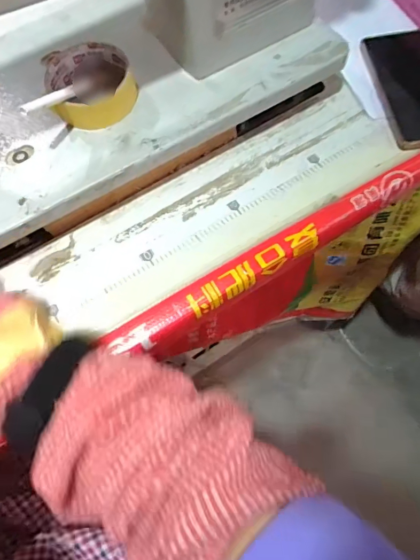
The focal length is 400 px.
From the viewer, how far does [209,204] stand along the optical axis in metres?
0.412

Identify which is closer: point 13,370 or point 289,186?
point 13,370

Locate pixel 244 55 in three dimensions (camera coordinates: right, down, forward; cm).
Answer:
(3.5, -22.6, 40.9)

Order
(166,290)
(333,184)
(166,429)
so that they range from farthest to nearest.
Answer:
(333,184)
(166,290)
(166,429)

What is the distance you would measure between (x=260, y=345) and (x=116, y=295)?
2.707 feet

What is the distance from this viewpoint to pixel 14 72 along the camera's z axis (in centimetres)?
43.1

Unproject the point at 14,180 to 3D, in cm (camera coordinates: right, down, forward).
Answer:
(-17.9, -9.1, 37.0)

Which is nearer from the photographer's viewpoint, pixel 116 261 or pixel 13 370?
pixel 13 370

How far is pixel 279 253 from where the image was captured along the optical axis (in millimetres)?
383

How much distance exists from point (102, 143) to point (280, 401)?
894mm

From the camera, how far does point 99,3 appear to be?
1.541 feet

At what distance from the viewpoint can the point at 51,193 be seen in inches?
14.19

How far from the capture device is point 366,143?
16.92 inches

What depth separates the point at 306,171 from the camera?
422 millimetres

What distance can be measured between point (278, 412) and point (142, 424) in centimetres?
95.9

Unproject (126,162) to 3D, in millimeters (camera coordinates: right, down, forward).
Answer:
(-76, -108, 371)

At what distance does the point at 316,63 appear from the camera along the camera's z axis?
0.401 metres

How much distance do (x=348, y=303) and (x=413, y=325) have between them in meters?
0.348

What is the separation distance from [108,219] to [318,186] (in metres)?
0.217

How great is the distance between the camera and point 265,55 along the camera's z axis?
40.8cm

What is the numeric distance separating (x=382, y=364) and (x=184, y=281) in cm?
105.5

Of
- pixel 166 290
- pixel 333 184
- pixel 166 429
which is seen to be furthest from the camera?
pixel 333 184

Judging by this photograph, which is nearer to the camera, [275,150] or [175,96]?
[175,96]
